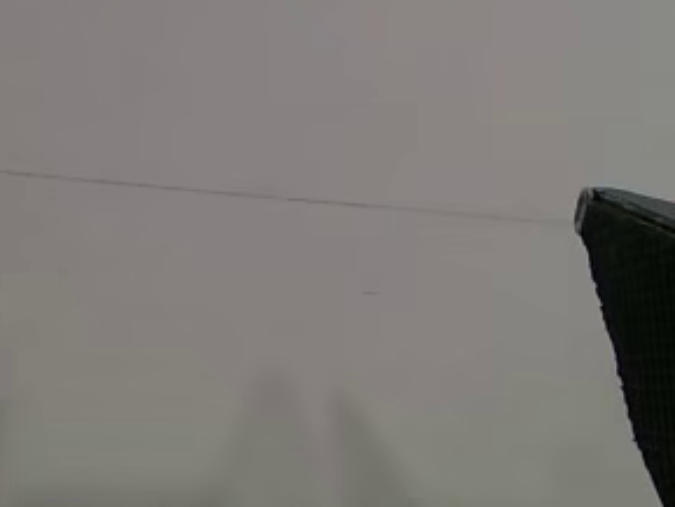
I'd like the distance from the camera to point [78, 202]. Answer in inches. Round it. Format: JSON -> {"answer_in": 10}
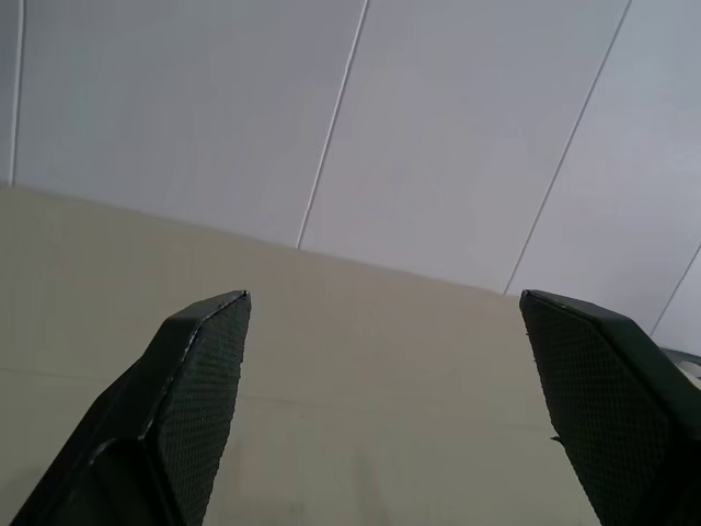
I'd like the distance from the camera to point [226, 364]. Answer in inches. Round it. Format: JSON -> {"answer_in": 3}
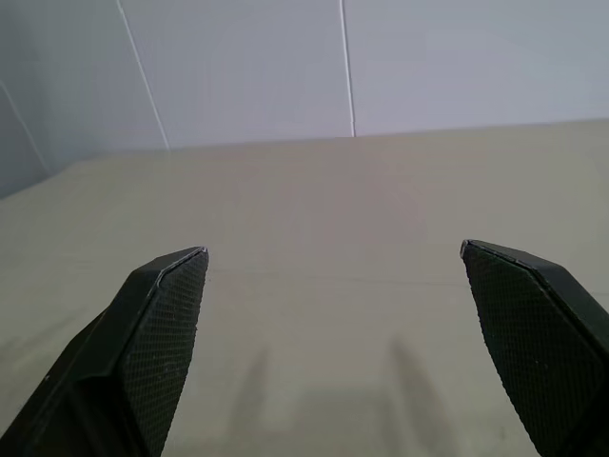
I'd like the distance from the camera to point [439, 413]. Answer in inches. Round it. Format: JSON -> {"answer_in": 7}
